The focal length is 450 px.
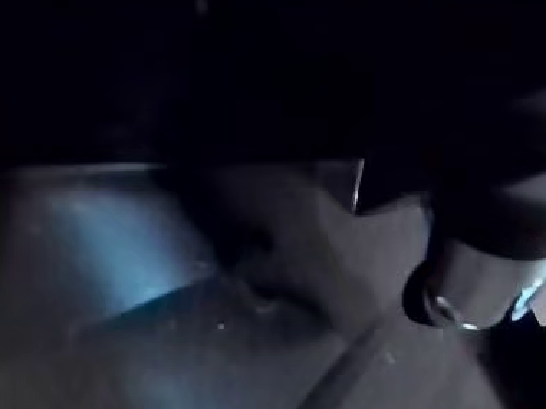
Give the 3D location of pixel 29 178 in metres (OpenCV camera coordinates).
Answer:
(-0.034, -0.004, 0.063)

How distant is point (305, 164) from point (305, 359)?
1.79 inches

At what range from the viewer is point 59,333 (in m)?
0.06

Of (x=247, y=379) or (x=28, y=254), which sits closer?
(x=28, y=254)

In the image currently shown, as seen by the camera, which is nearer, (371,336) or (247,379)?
(247,379)

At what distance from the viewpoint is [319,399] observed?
93mm

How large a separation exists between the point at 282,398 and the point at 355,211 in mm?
50

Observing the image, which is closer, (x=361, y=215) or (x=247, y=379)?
(x=247, y=379)

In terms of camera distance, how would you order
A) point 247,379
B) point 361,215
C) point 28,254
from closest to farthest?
point 28,254, point 247,379, point 361,215

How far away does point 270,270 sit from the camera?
0.10 metres

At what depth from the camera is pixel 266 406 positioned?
80 millimetres

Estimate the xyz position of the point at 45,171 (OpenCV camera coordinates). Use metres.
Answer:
(-0.033, -0.005, 0.065)

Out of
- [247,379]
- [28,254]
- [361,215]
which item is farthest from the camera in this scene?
[361,215]

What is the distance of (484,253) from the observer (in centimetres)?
7.4

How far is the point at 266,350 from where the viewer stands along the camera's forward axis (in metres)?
0.09

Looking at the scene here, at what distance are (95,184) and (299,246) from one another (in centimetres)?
4.9

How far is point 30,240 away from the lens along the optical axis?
6.1 cm

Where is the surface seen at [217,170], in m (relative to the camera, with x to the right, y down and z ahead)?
(-0.010, -0.006, 0.088)

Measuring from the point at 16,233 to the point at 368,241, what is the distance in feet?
0.29

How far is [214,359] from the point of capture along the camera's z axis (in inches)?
3.00

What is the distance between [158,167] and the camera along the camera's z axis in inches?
3.14

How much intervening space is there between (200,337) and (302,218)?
4.2 cm

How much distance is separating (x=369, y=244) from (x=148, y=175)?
2.70 inches
